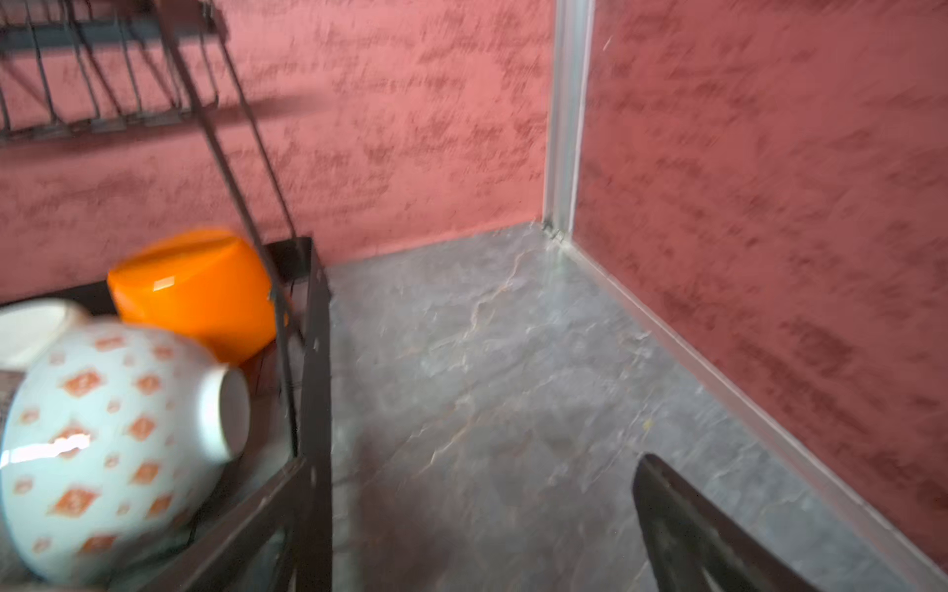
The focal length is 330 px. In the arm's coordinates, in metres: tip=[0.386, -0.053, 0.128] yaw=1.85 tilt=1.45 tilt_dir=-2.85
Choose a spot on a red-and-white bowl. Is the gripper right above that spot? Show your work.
Red-and-white bowl: pixel (102, 440)
Where the gripper would land: below the image
Gap right in the image ≈ -0.153 m
Gap up in the image ≈ 0.032 m
Image right, in the arm's axes = (cos(yaw), sin(yaw)) = (cos(1.85), sin(1.85)) = (-0.276, 0.961)
Image up, in the arm's axes = (-sin(yaw), cos(yaw)) = (-0.961, -0.276)
Move = gap right * image right + gap up * image up = -0.153 * (-0.276, 0.961) + 0.032 * (-0.961, -0.276) = (0.011, -0.156) m
New position = tip + move = (0.386, -0.053) + (0.011, -0.156) = (0.397, -0.209) m
Distance to move = sqrt(0.011^2 + (-0.156)^2) = 0.156 m
Lined up (within 0.02 m)? 0.156 >= 0.02, so no
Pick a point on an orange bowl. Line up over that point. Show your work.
Orange bowl: pixel (195, 292)
Where the gripper would land: below the image
Gap right in the image ≈ -0.200 m
Gap up in the image ≈ 0.152 m
Image right, in the arm's axes = (cos(yaw), sin(yaw)) = (cos(1.85), sin(1.85)) = (-0.276, 0.961)
Image up, in the arm's axes = (-sin(yaw), cos(yaw)) = (-0.961, -0.276)
Move = gap right * image right + gap up * image up = -0.200 * (-0.276, 0.961) + 0.152 * (-0.961, -0.276) = (-0.091, -0.234) m
New position = tip + move = (0.386, -0.053) + (-0.091, -0.234) = (0.295, -0.287) m
Distance to move = sqrt((-0.091)^2 + (-0.234)^2) = 0.251 m
Lined up before moving (within 0.02 m)? 0.251 >= 0.02, so no
